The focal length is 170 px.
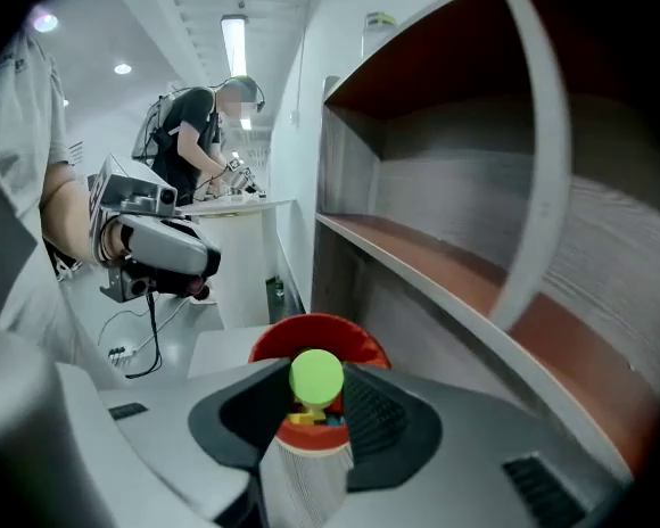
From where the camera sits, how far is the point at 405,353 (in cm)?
28.7

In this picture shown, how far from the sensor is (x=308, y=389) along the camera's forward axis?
3.39 inches

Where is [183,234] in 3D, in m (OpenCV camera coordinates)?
(-0.119, -0.025, 0.113)

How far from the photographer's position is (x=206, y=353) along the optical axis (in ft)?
1.162

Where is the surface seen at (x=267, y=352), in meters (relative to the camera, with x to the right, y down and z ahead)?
(-0.092, 0.132, 0.228)

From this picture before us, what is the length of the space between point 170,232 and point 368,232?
202 mm

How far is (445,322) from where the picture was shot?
8.35 inches

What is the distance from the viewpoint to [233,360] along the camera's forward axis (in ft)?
1.170

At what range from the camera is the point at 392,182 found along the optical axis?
0.976ft

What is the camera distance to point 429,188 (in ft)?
0.738

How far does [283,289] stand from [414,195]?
1303mm

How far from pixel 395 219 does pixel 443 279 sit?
0.722 ft

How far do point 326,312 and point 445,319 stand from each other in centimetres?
28.6

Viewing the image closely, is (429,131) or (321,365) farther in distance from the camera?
(429,131)

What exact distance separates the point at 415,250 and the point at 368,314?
280 millimetres

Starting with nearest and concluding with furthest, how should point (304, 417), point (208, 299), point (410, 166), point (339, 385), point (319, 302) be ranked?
point (339, 385) → point (304, 417) → point (410, 166) → point (319, 302) → point (208, 299)

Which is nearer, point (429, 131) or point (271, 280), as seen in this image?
point (429, 131)

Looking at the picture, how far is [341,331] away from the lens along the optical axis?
0.271 m

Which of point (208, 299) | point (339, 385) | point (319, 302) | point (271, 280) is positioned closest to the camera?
point (339, 385)

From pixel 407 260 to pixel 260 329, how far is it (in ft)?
1.540

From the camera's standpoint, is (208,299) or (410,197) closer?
(410,197)

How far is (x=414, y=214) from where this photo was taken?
0.259 meters

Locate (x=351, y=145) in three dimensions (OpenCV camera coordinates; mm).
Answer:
(41, -222, 285)
